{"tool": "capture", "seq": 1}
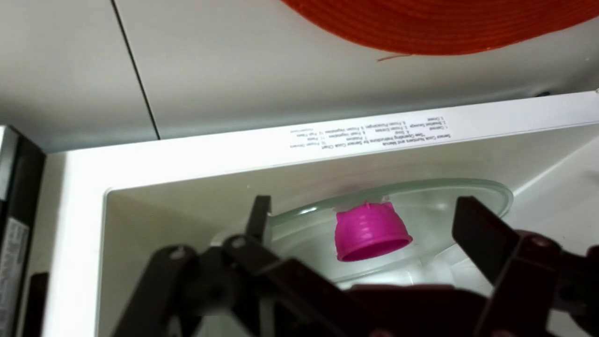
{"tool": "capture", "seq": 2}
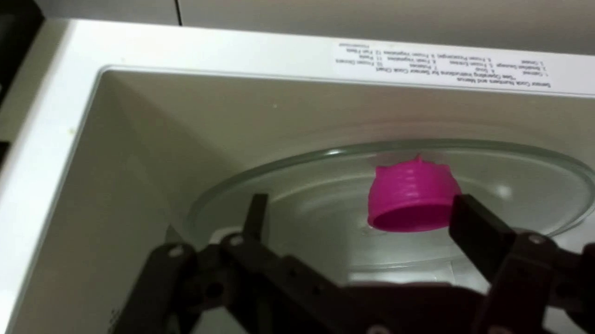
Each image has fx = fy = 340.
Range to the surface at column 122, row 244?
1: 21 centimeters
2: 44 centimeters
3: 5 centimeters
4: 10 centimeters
1
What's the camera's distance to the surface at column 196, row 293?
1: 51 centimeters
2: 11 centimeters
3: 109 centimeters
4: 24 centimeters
2
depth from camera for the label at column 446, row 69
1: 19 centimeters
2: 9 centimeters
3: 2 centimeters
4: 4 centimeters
1
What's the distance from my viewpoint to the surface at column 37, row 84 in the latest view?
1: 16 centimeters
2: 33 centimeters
1
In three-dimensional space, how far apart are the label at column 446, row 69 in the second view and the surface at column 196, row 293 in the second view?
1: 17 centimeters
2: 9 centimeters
1
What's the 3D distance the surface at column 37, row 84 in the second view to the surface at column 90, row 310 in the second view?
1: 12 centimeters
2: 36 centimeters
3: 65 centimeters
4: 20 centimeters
1
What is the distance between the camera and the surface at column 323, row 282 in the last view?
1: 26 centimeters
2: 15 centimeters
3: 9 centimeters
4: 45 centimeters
3
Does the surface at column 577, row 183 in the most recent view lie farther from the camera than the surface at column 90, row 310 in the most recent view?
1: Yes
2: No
1
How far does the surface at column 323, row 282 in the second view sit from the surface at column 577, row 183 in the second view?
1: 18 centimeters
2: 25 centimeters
2
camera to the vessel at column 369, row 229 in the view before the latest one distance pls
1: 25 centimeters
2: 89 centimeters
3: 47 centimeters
1
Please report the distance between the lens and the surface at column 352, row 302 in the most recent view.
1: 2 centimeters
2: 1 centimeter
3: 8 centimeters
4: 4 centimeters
3
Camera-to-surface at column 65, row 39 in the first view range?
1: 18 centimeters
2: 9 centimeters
1
